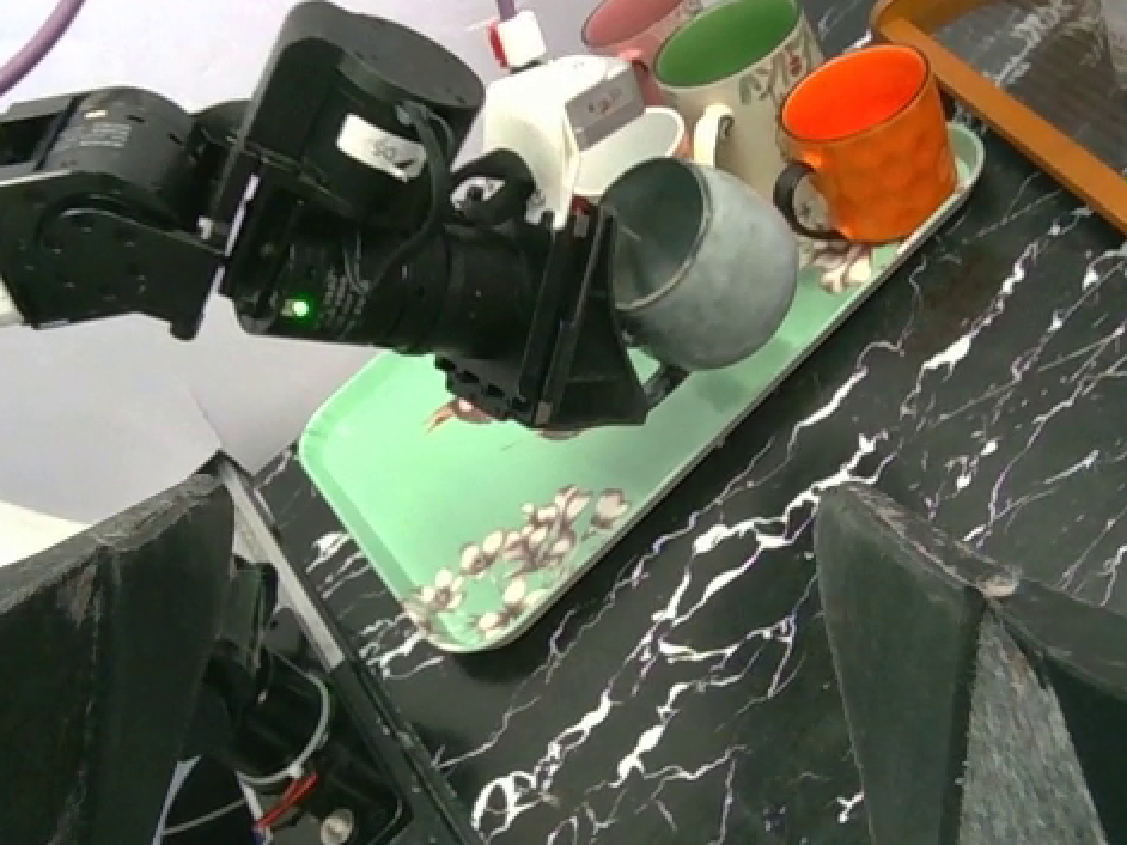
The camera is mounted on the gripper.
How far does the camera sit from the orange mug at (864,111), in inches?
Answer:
23.5
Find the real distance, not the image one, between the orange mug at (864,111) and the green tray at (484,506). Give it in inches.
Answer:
12.8
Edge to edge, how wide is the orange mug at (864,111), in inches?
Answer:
3.7
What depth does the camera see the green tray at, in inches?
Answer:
25.3
